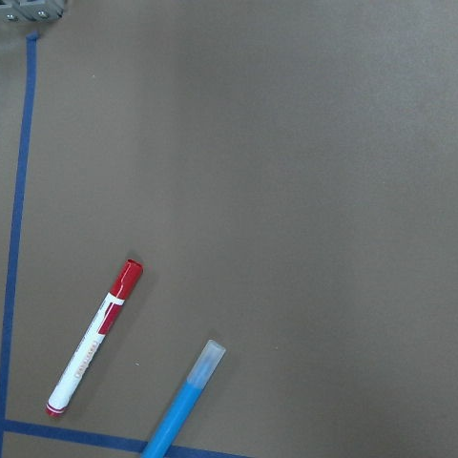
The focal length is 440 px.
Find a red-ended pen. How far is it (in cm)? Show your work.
Pixel: (129, 276)
Endpoints: (51, 414), (136, 262)
Span in pixels = √((136 - 51)² + (414 - 262)²) = 174 px
Physical span ≈ 14.4 cm
Distance from the camera = focal length · physical span / span in pixels = 440 · 14.4 / 174 = 36.4 cm
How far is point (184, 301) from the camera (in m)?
0.36
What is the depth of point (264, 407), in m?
0.34
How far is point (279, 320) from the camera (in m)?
0.34
